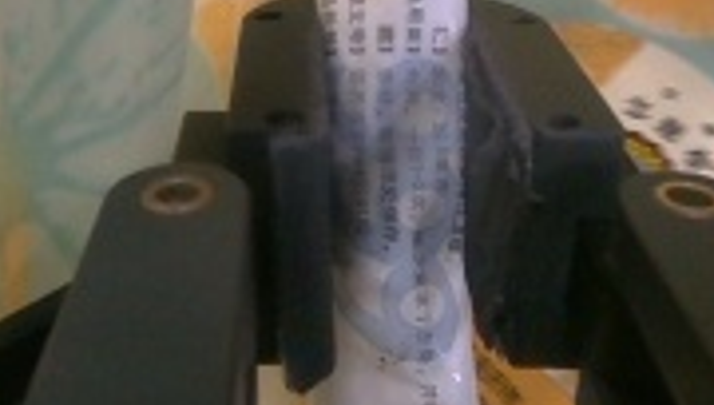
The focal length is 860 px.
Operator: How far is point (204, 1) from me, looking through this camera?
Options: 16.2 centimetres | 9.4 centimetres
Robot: 16.2 centimetres
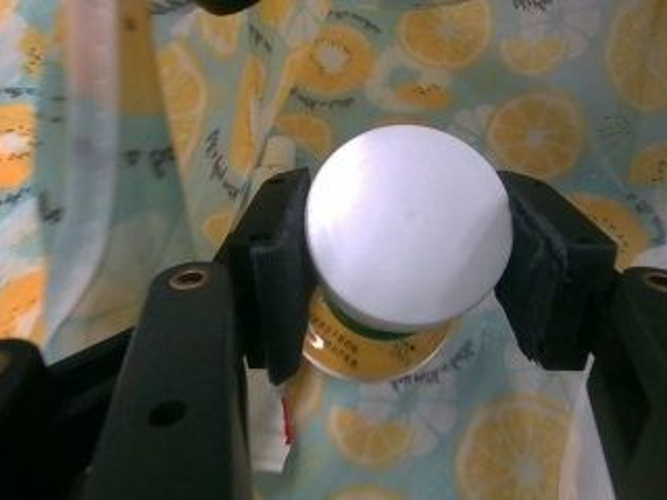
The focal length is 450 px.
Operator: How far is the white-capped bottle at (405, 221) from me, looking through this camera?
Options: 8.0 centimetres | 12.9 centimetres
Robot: 8.0 centimetres
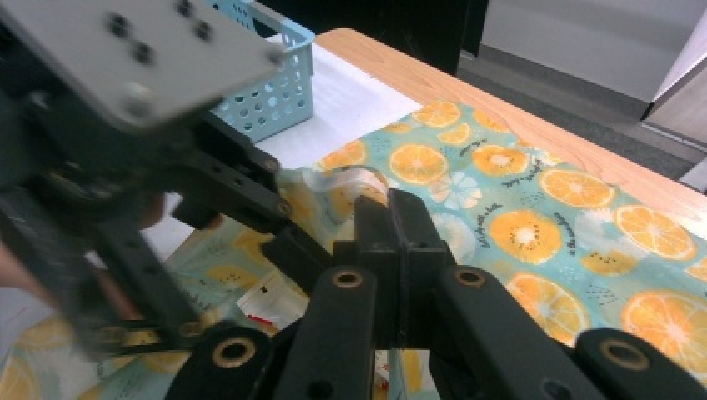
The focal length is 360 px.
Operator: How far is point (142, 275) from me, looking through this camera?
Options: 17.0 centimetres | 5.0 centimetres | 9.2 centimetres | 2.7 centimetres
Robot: 9.2 centimetres
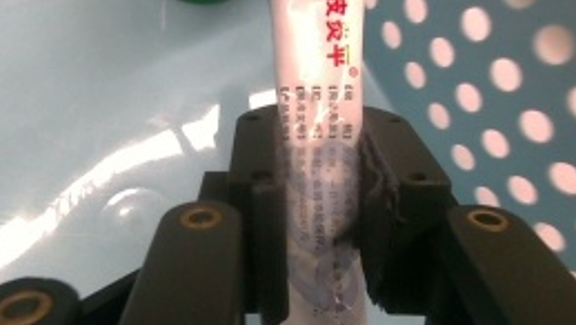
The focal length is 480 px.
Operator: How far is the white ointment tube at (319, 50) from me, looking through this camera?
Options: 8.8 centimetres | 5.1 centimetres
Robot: 8.8 centimetres
